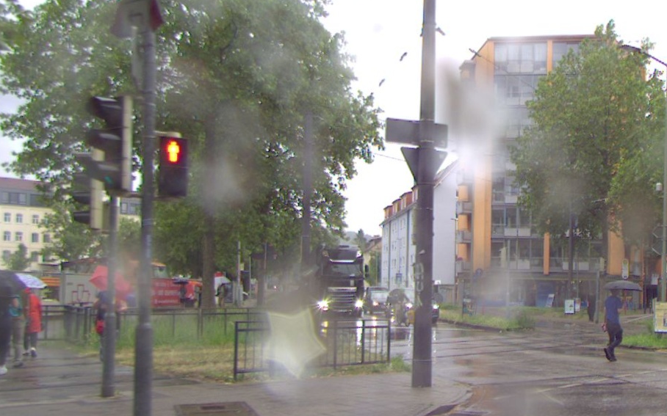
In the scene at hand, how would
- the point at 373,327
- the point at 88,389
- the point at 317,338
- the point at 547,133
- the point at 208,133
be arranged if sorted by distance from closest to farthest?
1. the point at 88,389
2. the point at 373,327
3. the point at 317,338
4. the point at 208,133
5. the point at 547,133

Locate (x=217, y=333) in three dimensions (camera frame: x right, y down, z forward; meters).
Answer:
(-3.04, 3.26, 19.97)

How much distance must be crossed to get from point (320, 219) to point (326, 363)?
28.6m

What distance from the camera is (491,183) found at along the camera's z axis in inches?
2459

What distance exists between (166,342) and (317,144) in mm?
13567

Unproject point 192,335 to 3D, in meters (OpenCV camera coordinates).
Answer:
(-3.60, 3.24, 19.56)

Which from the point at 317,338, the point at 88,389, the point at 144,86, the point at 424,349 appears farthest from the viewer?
the point at 317,338

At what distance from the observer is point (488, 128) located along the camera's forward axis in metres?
62.6

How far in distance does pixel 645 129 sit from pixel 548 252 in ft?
84.0

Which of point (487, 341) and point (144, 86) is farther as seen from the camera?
point (487, 341)

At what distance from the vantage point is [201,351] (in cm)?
1607

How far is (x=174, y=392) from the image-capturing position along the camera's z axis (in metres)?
10.4

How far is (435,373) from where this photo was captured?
12.3m

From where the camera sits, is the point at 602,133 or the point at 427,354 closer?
the point at 427,354

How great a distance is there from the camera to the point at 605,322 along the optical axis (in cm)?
1504

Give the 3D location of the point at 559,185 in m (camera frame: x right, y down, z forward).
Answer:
(15.48, -1.51, 48.18)

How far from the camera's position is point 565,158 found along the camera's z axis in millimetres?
45160

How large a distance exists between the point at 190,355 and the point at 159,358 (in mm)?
640

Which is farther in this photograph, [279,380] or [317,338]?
[317,338]

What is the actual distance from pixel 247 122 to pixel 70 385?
15.9 meters

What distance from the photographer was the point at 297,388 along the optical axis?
10789 millimetres

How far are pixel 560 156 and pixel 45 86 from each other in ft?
119

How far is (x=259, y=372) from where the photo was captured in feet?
42.2
